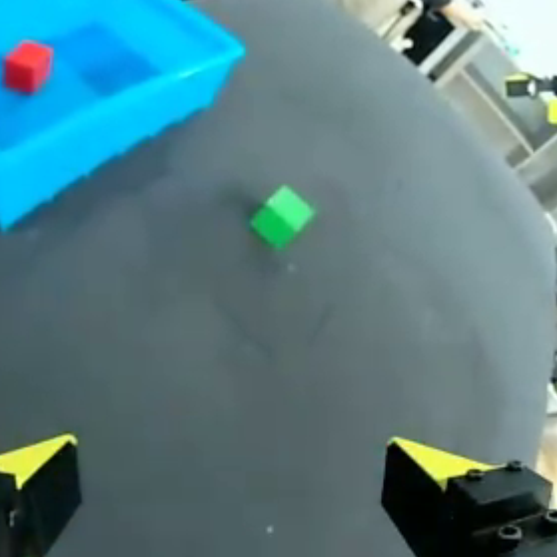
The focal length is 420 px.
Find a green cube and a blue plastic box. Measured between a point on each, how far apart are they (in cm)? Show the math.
Green cube: pixel (282, 218), depth ≈ 29.7 cm
Blue plastic box: pixel (144, 60), depth ≈ 34.6 cm
Gap in the image plane ≈ 20.0 cm
Depth gap = 34.6 - 29.7 = 4.9 cm
Distance = √(gap in the image plane² + depth gap²) = √(20.0² + 4.9²) = 20.6 cm
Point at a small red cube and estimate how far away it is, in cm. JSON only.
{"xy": [28, 60], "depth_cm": 25.6}
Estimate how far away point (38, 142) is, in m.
0.19
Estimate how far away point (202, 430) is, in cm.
23.7
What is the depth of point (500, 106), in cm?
208.3
